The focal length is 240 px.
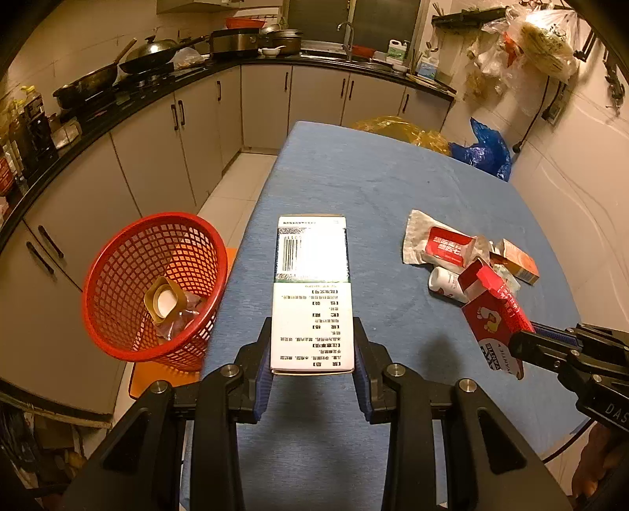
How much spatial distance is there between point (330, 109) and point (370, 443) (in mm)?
1718

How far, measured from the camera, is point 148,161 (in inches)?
28.46

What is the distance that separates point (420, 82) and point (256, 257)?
1613mm

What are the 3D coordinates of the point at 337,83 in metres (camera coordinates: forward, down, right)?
(1.238, -1.144, 0.159)

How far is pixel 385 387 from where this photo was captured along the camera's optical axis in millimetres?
73

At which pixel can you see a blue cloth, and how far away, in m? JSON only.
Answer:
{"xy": [394, 188], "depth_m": 0.398}

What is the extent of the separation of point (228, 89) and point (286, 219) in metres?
1.562

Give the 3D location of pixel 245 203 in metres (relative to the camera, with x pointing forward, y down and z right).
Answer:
(1.394, -0.351, -0.406)

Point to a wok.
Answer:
(155, 48)

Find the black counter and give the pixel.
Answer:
(117, 98)

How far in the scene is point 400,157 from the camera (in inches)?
18.94

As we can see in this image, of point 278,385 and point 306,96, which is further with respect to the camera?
point 306,96

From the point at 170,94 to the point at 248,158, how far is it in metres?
1.013

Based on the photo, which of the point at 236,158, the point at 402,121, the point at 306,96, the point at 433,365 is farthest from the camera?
the point at 236,158

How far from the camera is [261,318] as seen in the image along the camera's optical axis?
227 millimetres

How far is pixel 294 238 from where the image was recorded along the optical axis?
0.116 metres

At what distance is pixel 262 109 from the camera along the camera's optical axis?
4.722 feet

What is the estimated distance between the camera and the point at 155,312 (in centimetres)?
33.0

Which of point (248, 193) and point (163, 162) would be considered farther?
point (248, 193)

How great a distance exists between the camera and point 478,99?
86.2cm
